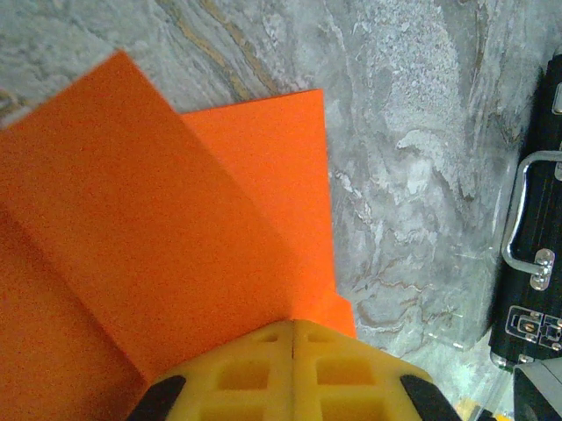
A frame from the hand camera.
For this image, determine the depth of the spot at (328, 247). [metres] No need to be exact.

0.10 metres

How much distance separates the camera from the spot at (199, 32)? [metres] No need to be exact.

0.06 metres

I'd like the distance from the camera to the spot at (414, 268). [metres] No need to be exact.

0.16 metres

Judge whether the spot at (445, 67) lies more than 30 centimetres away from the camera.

No

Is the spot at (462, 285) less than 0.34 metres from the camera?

Yes

